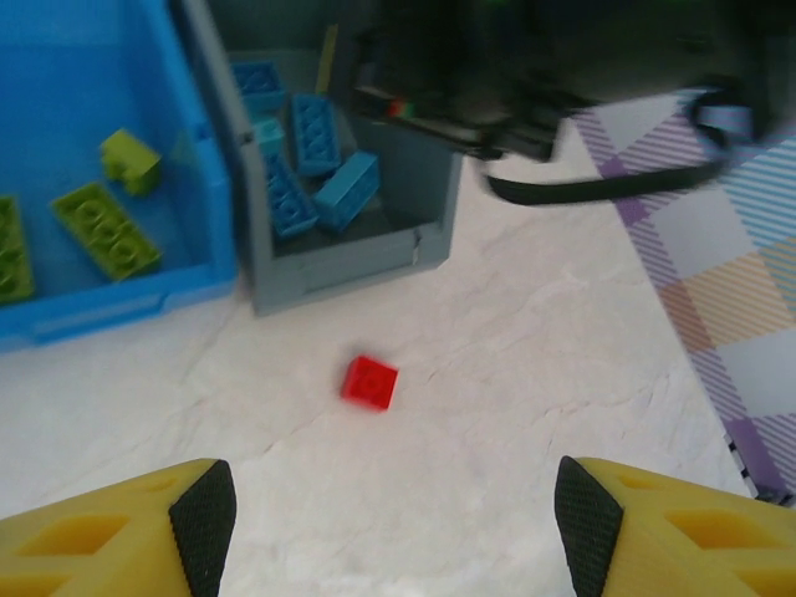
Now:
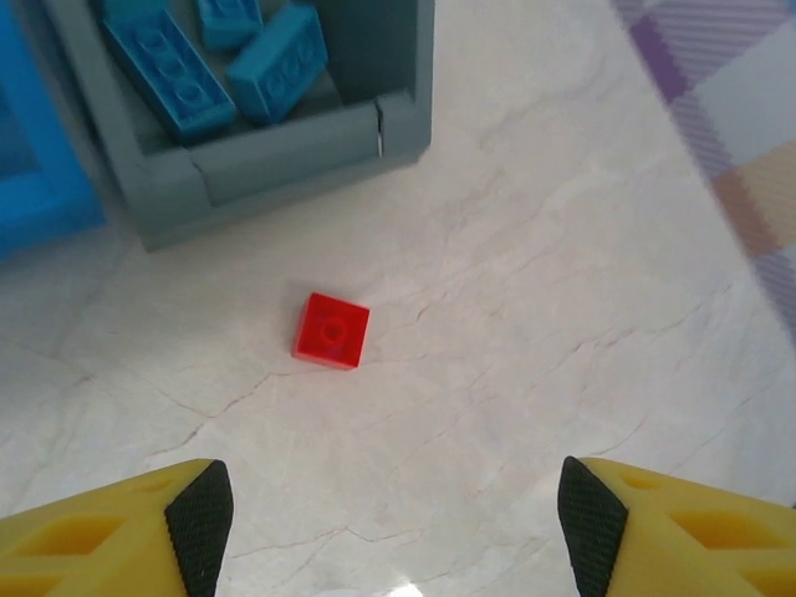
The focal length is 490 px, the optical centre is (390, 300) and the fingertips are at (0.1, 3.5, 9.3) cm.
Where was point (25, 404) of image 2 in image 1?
[161, 416]
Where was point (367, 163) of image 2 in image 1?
[405, 268]
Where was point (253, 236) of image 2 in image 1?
[320, 311]
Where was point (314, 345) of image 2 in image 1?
[357, 392]
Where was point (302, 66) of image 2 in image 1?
[362, 193]
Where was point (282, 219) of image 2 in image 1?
[340, 300]
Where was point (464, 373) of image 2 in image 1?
[460, 423]
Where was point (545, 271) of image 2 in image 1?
[525, 352]
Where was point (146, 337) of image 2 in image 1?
[242, 376]
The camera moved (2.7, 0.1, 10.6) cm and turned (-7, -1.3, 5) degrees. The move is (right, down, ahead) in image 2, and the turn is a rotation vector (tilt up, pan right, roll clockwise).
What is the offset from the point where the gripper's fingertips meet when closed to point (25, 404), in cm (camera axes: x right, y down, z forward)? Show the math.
In image 1: (161, 416)
Lens distortion: small
Without the rotation = (161, 416) rotated by (7, 1.3, -5) degrees = (188, 372)
Disparity in x = 188 − 25 = 163 px
Pixels from centre = 188 − 390 = -202 px
Depth = (focal length × move right − pixels from centre × move ahead) ÷ disparity = (490 × 2.7 − (-202) × 10.6) ÷ 163 = (1323 − (-2141.2)) ÷ 163 = 3464.2 ÷ 163 = 21.3 cm
Right of the camera ≈ -16.1 cm
Down from the camera ≈ 4.6 cm
Offset = (right, down, depth) − fingertips = (-16.1, 4.6, 21.3) − (0.1, 3.5, 9.3) = (-16.2, 1.1, 12.0) cm
Would the fingertips close on that exact spot? no
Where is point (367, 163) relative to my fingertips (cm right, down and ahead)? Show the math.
In image 1: (405, 268)
Lens distortion: small
Without the rotation = (405, 268) rotated by (7, 1.3, -5) degrees = (411, 205)
Disparity in x = 411 − 367 = 44 px
Pixels from centre = 411 − 390 = 21 px
Depth = (focal length × move right − pixels from centre × move ahead) ÷ disparity = (490 × 2.7 − 21 × 10.6) ÷ 44 = (1323 − 222.6) ÷ 44 = 1100.4 ÷ 44 = 25.0 cm
Right of the camera = (x − centre x) × depth ÷ focal length = (367 − 390) × 25.0 ÷ 490 = -1.2 cm
Down from the camera = (y − centre y) × depth ÷ focal length = (163 − 300) × 25.0 ÷ 490 = -7.0 cm
Offset = (right, down, depth) − fingertips = (-1.2, -7.0, 25.0) − (0.1, 3.5, 9.3) = (-1.3, -10.5, 15.7) cm
Would the fingertips close on that exact spot? no
